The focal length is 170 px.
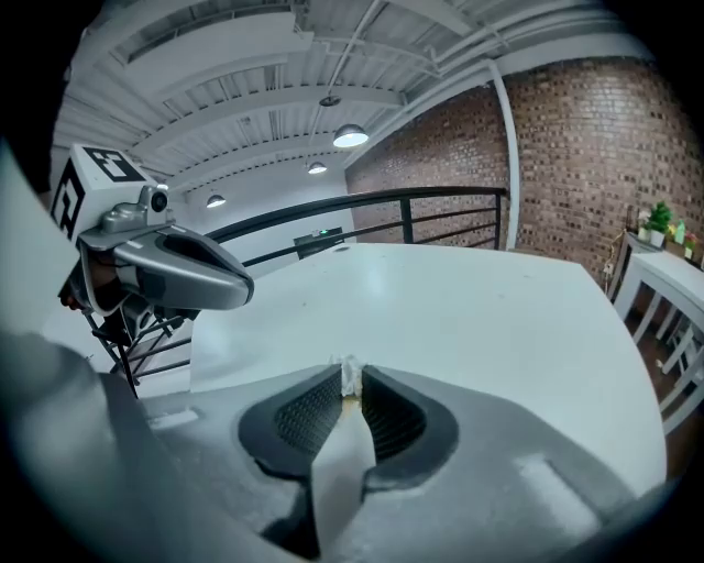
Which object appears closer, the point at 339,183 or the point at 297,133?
the point at 297,133

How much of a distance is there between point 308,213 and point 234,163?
4.09 metres

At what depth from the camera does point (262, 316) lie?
281mm

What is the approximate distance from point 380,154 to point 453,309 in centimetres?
449.7

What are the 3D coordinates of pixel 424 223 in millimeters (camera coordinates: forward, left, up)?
(3025, -1394, 1214)

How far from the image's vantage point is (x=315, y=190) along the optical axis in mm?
5399

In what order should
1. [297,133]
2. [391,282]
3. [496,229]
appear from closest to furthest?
[391,282] < [496,229] < [297,133]

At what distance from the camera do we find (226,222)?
4.54 meters

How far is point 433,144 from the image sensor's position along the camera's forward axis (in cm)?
205.6

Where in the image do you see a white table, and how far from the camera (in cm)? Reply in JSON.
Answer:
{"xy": [484, 315], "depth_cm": 17.7}

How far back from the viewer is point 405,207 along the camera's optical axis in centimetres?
108.6

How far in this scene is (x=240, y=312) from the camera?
30.9cm

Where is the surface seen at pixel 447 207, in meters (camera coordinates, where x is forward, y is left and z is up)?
(2.382, -1.543, 1.286)

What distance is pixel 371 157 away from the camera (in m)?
3.75

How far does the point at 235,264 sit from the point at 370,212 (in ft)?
17.43

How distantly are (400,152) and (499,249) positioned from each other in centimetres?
261.7

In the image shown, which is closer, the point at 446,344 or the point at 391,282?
the point at 446,344

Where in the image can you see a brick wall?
(594, 144)

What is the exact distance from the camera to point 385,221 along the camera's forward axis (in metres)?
4.31

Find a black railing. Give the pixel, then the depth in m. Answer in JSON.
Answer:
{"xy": [363, 201], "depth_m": 0.973}
